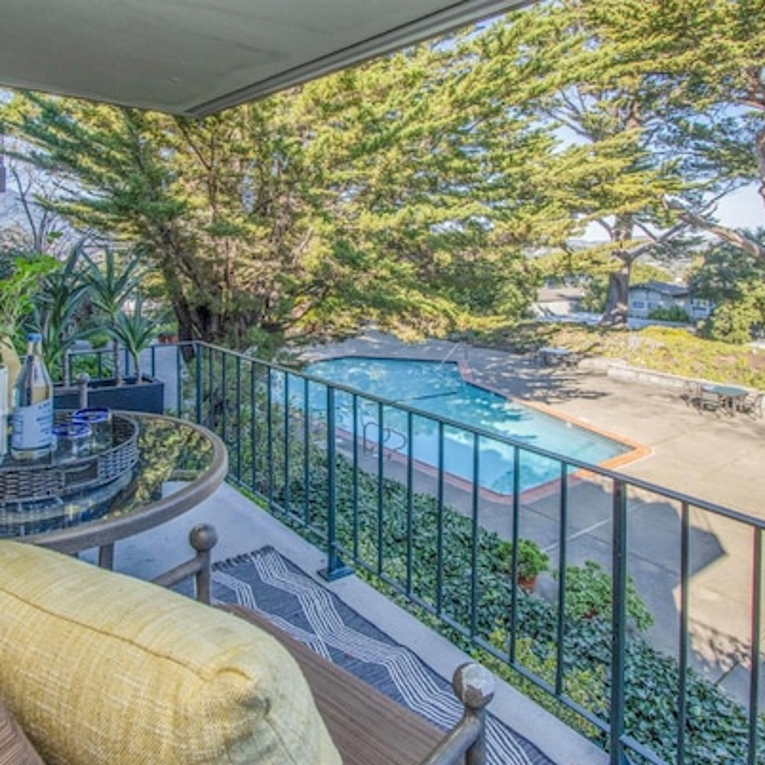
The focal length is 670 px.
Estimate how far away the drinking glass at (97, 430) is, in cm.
202.1
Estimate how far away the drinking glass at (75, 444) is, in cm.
187.1
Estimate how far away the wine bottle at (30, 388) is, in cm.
171.4
